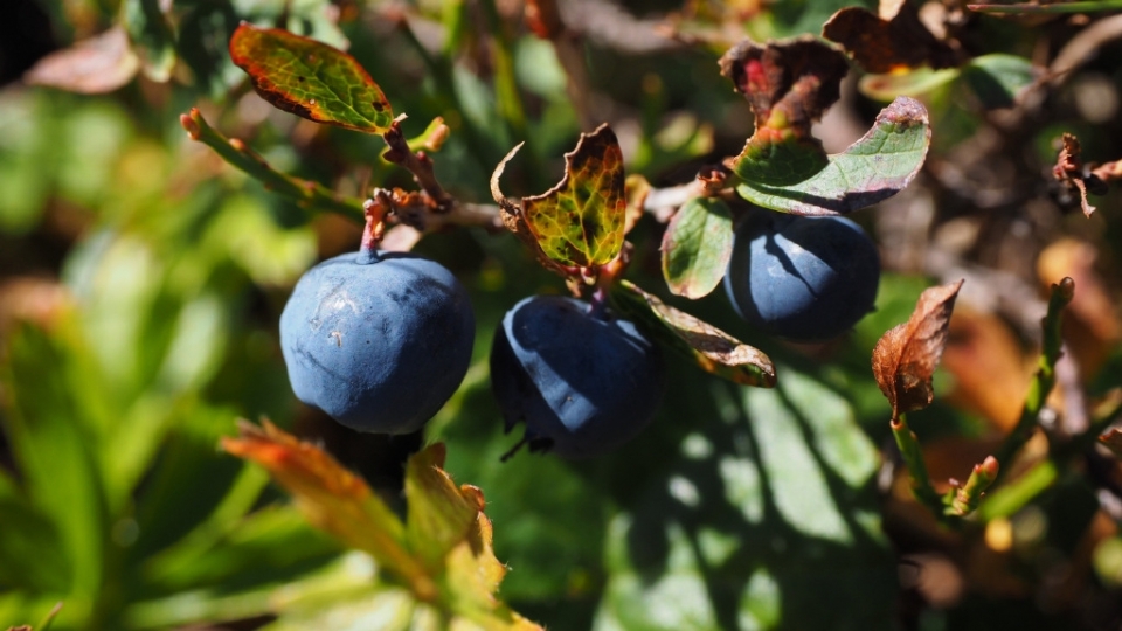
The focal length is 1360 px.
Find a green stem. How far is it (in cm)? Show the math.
Location: (1041, 374)
Endpoints: (999, 477), (1069, 278)
Span in pixels = √((1069 − 999)² + (477 − 278)²) = 211 px
True span ≈ 1.3 cm
Depth = focal length × true span / span in pixels = 1360 × 1.3 / 211 = 8.4 cm
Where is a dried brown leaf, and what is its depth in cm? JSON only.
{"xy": [914, 351], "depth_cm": 7.1}
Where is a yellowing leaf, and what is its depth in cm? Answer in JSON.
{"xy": [310, 78], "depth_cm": 6.9}
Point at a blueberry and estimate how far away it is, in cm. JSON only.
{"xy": [376, 339], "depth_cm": 6.8}
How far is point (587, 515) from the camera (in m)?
0.10
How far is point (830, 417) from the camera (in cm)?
9.5
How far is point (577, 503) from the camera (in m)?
0.10
